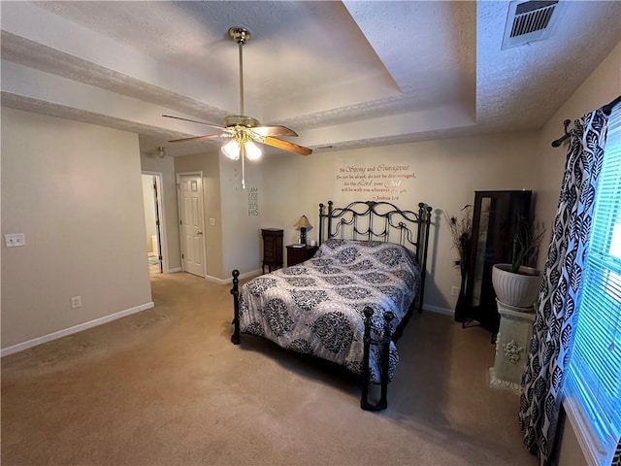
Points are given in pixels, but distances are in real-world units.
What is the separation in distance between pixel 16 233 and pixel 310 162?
3.51 metres

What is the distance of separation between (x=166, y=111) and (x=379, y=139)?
239 cm

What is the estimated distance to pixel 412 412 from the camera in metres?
1.88

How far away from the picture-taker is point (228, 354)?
2.54 m

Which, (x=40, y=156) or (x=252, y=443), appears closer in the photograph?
(x=252, y=443)

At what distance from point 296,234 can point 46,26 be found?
3625mm

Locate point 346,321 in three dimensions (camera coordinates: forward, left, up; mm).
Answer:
(2072, -283, -690)

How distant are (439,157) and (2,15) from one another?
3.81m

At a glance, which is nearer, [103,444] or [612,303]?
[612,303]

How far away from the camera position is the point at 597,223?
53.0 inches

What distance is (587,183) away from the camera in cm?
125

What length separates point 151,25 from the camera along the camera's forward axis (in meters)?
1.72

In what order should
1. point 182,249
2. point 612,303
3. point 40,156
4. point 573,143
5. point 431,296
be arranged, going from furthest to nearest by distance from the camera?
point 182,249
point 431,296
point 40,156
point 573,143
point 612,303

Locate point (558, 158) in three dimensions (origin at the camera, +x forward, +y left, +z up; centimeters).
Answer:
(213, -198, 59)

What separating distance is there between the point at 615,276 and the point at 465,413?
4.33 ft

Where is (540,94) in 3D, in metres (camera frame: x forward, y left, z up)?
(1.93, -1.66, 1.00)

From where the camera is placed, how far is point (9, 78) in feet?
6.41

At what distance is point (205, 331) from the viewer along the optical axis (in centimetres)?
296

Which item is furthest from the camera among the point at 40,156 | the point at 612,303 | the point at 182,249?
the point at 182,249

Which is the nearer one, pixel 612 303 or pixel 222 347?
pixel 612 303

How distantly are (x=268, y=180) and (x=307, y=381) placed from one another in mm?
3603

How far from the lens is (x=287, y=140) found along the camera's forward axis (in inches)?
153

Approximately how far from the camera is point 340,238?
13.5 ft
